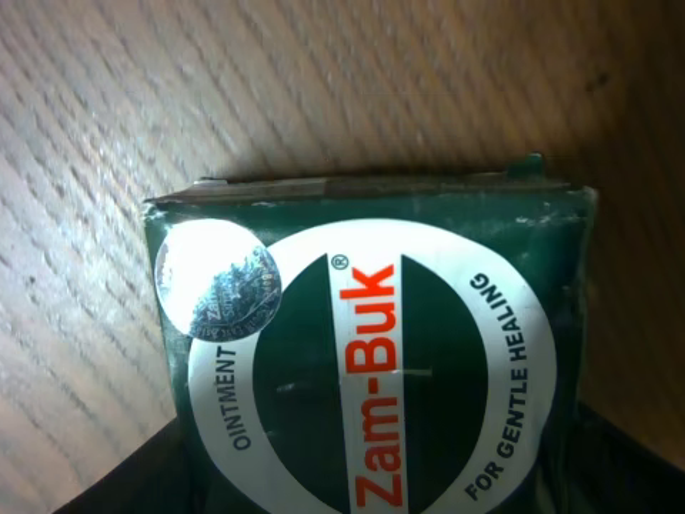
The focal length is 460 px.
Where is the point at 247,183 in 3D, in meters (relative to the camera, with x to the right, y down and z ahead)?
(-0.016, -0.013, 0.081)

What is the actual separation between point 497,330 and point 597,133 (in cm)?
4.1

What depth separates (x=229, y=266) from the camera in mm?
62

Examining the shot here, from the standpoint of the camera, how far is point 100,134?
0.081 meters

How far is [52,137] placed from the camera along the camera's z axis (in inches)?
3.20

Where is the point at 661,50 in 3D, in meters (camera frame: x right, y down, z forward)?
(0.052, -0.034, 0.073)

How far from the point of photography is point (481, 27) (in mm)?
73

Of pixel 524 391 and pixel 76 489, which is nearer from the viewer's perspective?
pixel 524 391

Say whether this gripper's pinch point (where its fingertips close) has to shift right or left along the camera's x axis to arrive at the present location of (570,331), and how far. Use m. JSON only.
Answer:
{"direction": "right", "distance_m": 0.028}

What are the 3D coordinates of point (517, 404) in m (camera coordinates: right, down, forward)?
(0.025, 0.021, 0.065)

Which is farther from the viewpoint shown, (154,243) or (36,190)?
(36,190)

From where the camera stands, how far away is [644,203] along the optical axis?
0.081 m

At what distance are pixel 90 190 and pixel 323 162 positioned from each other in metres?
0.042

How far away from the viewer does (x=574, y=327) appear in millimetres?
62

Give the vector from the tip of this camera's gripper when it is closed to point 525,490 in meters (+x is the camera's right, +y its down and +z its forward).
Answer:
(0.024, 0.001, -0.026)

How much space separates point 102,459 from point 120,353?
2.7cm

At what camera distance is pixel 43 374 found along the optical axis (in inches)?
3.79

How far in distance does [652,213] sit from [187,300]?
0.263ft

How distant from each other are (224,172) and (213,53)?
0.063 feet

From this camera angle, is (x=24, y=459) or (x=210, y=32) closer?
(x=210, y=32)

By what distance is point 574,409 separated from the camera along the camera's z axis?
0.218 ft

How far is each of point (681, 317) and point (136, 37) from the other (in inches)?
4.35

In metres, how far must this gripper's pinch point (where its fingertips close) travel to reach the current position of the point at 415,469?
0.028

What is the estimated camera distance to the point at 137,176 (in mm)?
83
